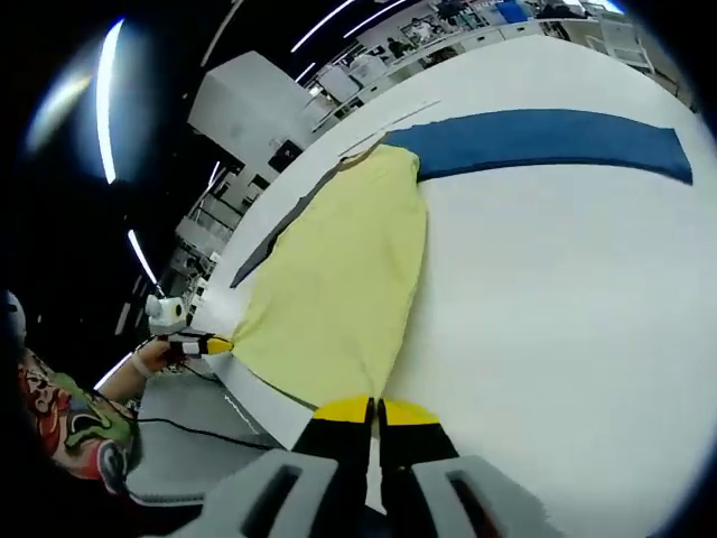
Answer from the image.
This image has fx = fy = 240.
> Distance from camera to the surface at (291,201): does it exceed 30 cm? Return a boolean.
true
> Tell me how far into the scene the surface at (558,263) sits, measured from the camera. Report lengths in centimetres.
10.3 cm
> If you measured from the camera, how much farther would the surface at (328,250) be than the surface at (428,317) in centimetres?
11.7 cm
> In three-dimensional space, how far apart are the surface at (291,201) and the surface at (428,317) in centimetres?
59.0 cm
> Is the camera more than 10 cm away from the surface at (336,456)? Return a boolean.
false
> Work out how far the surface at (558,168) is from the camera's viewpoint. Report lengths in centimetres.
12.4 cm
